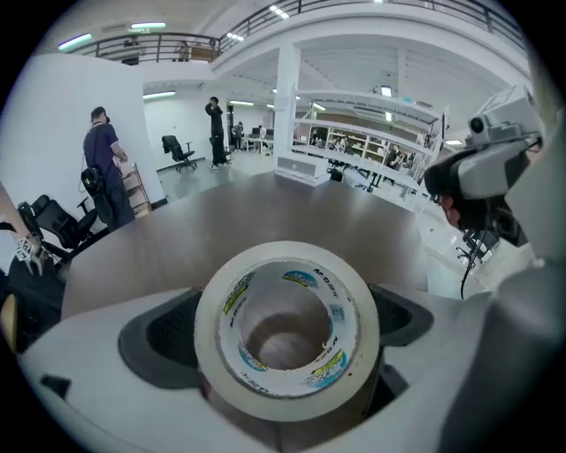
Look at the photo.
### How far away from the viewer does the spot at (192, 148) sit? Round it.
Approx. 376 cm

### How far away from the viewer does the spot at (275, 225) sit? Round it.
Approx. 39 cm

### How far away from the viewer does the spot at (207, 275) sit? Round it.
Approx. 24 cm

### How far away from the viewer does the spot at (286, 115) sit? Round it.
Approx. 187 cm

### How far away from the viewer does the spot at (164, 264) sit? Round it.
Approx. 24 cm

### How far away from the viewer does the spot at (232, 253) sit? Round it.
Approx. 29 cm

